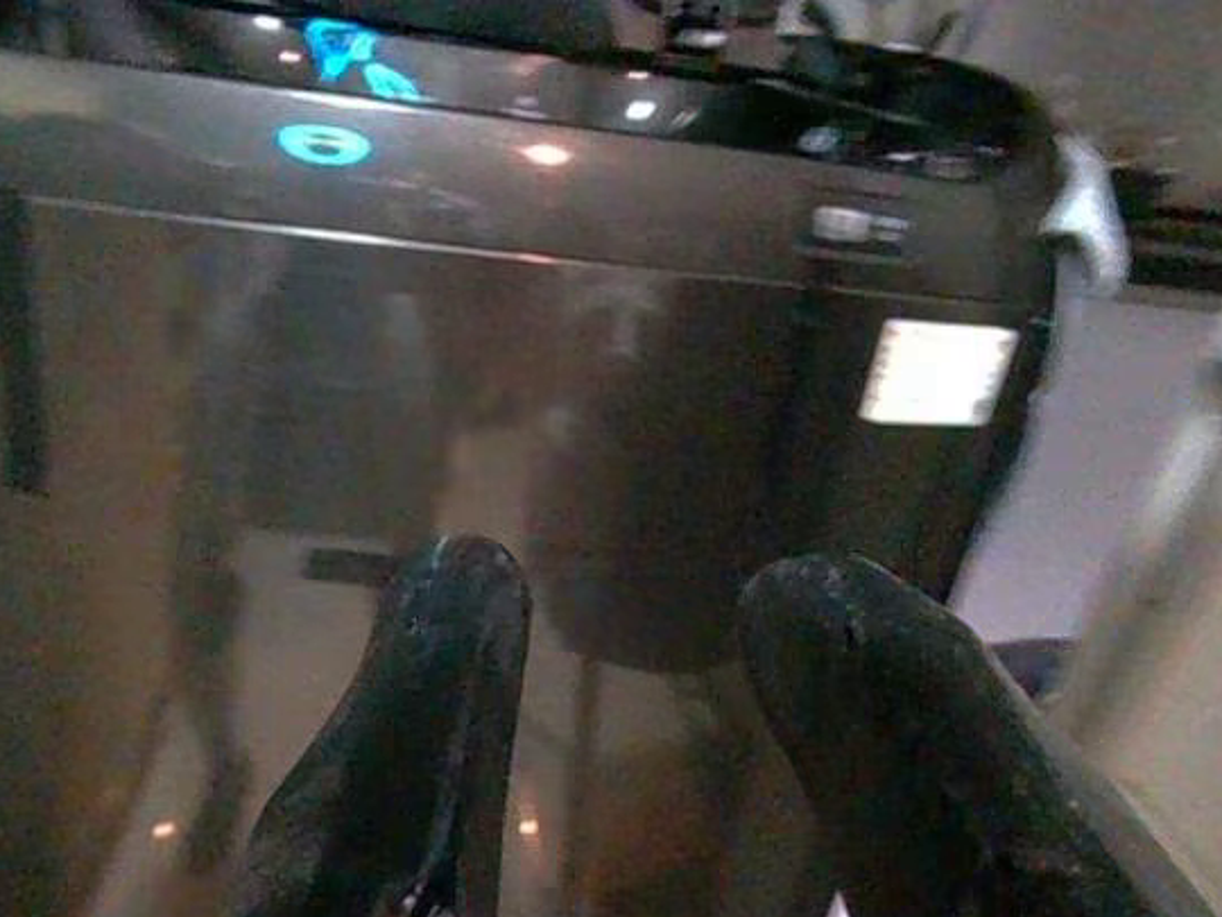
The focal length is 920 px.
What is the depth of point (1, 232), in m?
0.33
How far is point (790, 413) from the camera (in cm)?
38.8
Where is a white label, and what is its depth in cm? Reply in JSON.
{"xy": [940, 374], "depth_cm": 38.8}
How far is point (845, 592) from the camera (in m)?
0.09
